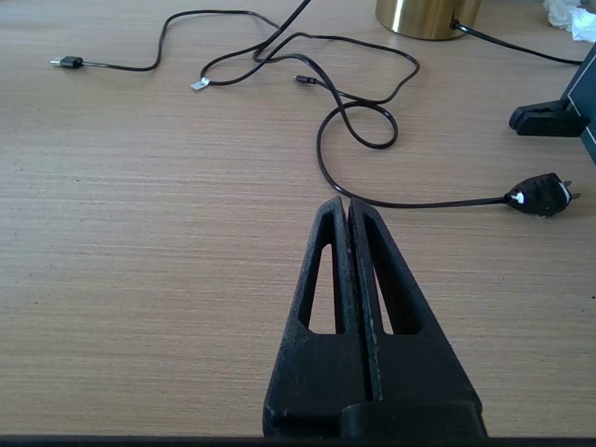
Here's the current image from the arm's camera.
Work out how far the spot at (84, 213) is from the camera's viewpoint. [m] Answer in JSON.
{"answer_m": 0.306}
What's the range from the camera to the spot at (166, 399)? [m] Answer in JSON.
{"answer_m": 0.223}
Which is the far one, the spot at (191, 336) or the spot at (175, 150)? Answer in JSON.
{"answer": "spot at (175, 150)"}
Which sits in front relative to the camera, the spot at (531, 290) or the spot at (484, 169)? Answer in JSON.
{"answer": "spot at (531, 290)"}
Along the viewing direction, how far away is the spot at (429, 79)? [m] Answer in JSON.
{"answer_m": 0.411}
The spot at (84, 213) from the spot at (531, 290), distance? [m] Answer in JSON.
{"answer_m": 0.325}
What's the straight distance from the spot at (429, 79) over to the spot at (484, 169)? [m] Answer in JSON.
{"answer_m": 0.130}
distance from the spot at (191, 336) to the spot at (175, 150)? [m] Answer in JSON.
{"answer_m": 0.170}
